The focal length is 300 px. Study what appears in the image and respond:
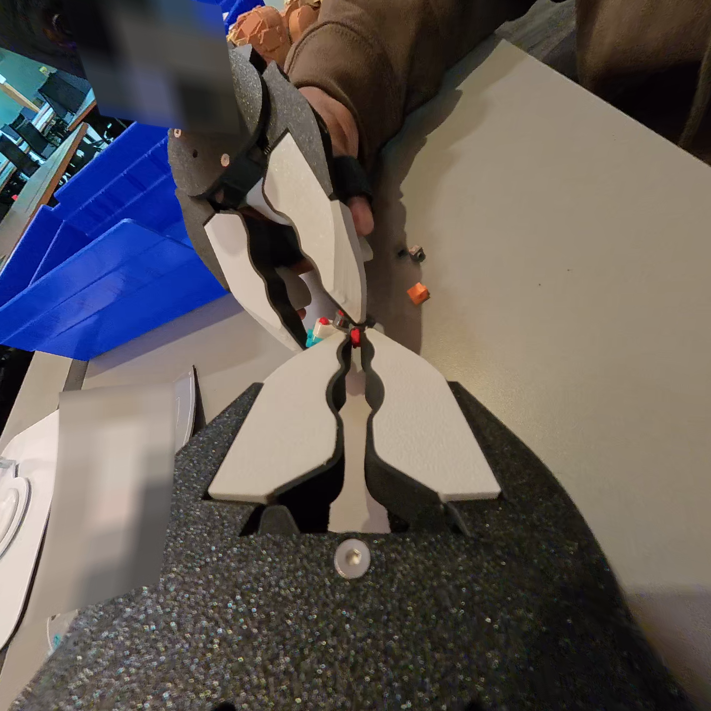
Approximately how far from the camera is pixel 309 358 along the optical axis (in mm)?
106

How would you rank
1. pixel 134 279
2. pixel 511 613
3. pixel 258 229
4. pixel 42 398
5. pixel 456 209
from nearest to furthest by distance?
pixel 511 613
pixel 258 229
pixel 456 209
pixel 134 279
pixel 42 398

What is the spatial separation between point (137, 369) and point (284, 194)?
0.290 meters

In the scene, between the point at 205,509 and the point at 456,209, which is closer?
the point at 205,509

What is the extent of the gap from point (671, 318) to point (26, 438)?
2.029 feet

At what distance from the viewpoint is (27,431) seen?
15.03 inches

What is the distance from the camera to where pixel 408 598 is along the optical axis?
0.148 feet

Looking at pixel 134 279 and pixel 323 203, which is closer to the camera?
pixel 323 203

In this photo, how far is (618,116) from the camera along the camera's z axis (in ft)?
0.594

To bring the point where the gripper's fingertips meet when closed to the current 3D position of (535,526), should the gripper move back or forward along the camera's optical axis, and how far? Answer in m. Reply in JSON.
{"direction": "back", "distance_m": 0.086}

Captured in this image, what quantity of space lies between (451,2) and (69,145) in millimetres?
3046

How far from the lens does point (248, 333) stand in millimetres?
264

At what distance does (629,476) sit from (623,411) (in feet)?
0.085

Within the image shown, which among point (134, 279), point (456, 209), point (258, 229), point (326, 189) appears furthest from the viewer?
point (134, 279)

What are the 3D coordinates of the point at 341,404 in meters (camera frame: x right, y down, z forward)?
(-0.005, 0.018, 0.109)

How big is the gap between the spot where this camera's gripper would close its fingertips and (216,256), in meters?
0.092

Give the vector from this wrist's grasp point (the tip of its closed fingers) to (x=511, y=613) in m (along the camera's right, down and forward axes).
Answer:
(0.024, 0.047, -0.101)

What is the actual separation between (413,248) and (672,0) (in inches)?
6.40

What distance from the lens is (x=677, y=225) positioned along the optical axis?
5.72 inches

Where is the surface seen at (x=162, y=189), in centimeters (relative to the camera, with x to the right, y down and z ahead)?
(-25.1, -21.5, 38.7)

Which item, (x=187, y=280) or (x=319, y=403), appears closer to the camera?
(x=319, y=403)

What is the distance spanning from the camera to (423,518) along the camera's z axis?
2.31 inches

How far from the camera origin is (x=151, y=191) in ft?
1.271

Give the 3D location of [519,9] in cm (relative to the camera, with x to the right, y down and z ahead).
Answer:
(13.3, -28.2, 24.3)

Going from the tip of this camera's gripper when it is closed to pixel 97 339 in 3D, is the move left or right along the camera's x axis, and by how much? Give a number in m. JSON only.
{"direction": "left", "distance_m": 0.298}

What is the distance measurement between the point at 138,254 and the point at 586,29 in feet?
1.148

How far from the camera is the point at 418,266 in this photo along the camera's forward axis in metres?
0.207
